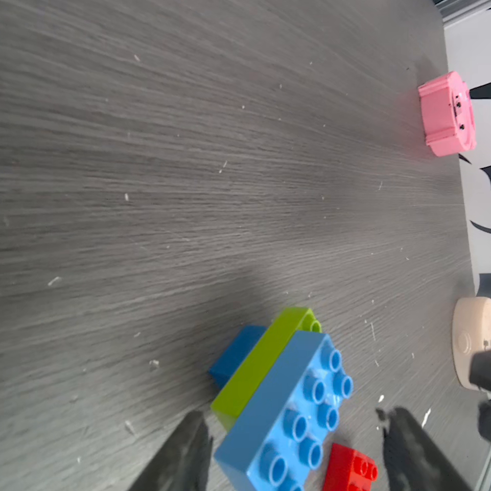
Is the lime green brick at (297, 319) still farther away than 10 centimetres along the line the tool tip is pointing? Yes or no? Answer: No.
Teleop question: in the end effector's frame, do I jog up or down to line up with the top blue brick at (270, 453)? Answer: Down.
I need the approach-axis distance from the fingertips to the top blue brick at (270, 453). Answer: About 0.7 centimetres.
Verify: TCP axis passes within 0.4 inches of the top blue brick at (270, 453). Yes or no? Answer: No.
